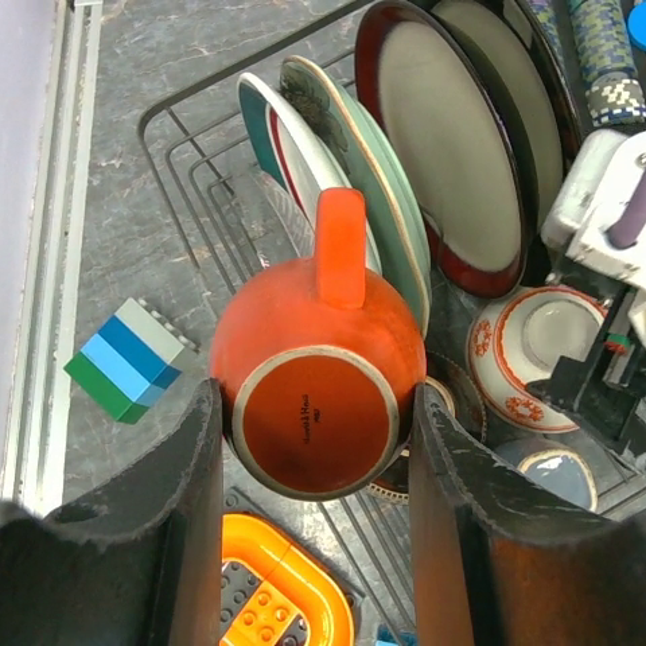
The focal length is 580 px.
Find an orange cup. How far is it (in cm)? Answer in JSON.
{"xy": [315, 349], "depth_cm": 12.7}
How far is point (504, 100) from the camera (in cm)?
30.0
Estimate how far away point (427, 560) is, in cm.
9.9
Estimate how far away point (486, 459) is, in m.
0.094
